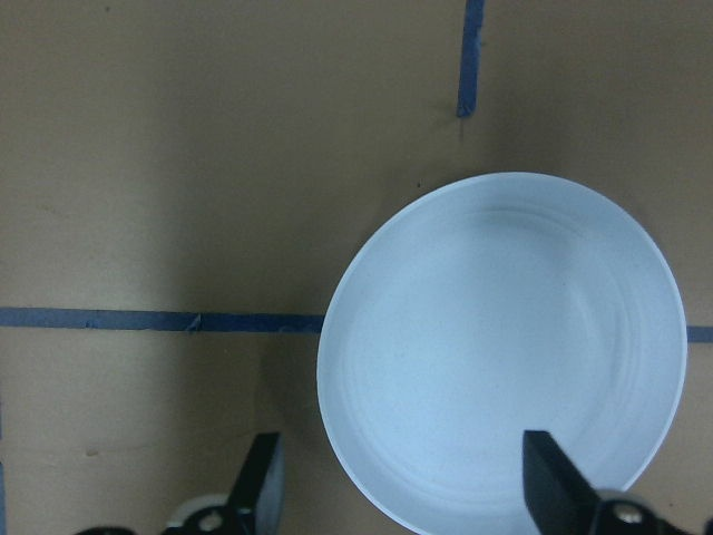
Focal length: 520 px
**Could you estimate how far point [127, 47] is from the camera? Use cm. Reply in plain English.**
The camera sees point [127, 47] at a depth of 24.8 cm.

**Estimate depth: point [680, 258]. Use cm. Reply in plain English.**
In this image, the depth of point [680, 258] is roughly 30.2 cm.

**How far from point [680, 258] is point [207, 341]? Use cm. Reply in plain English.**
The distance from point [207, 341] to point [680, 258] is 27.1 cm.

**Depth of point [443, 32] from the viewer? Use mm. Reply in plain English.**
In camera coordinates, point [443, 32] has a depth of 264 mm.

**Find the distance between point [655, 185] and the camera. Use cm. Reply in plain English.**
The estimated depth of point [655, 185] from the camera is 29.2 cm.

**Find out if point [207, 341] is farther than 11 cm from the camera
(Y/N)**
Y.

